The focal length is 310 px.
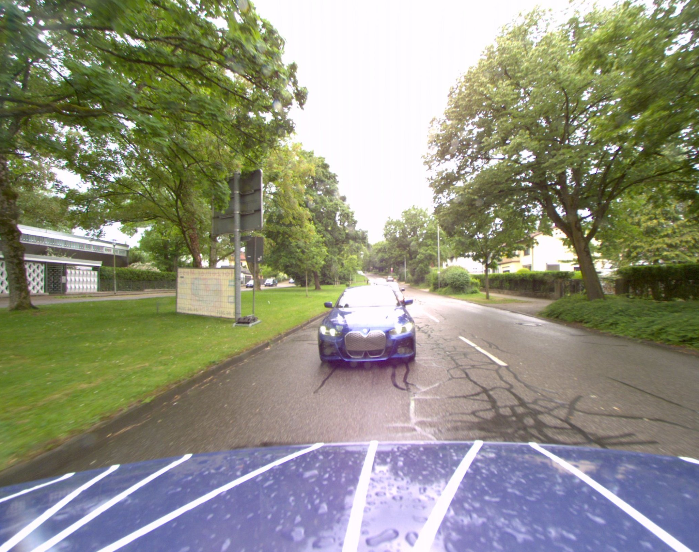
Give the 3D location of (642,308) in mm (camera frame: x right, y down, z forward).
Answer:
(8832, 973, 8544)

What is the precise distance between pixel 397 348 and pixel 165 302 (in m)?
18.5

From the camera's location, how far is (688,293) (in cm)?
1077

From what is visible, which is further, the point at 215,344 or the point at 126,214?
the point at 126,214

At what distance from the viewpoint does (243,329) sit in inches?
395

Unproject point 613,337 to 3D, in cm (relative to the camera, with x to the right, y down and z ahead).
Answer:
(754, 173, 814)

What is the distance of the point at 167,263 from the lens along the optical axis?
47.4 meters

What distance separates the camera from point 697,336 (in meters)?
6.18

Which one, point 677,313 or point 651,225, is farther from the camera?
point 651,225

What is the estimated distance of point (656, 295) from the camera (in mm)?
12371

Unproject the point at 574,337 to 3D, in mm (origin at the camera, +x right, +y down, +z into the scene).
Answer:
(6431, 1741, 8239)

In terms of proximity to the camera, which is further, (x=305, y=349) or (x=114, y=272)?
(x=114, y=272)

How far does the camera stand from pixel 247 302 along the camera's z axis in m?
20.7

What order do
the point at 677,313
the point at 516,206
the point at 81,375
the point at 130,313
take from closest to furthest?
the point at 81,375 < the point at 677,313 < the point at 130,313 < the point at 516,206

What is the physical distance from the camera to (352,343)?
17.3 feet

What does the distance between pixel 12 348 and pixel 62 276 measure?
34.3 metres

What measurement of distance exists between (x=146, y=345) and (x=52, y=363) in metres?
1.71

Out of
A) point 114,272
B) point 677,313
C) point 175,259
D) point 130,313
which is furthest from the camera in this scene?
point 175,259

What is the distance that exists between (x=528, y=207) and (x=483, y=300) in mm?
8534

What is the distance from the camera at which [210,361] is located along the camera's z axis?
21.0 ft

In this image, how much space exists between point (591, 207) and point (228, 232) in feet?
46.0

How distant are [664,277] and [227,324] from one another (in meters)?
17.3

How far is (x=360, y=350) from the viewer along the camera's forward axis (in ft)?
17.4
